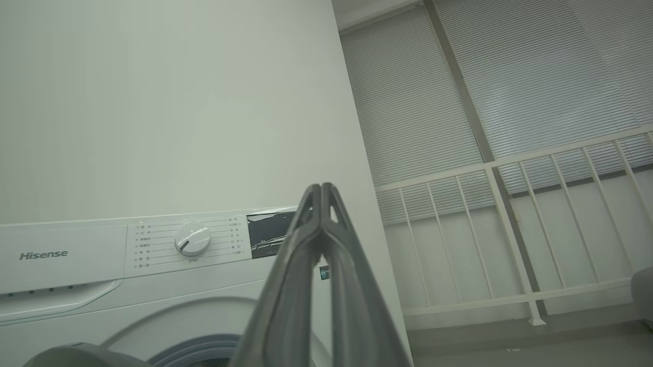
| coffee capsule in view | No |
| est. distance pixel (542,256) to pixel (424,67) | 5 ft |
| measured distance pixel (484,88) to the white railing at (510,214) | 3 ft |
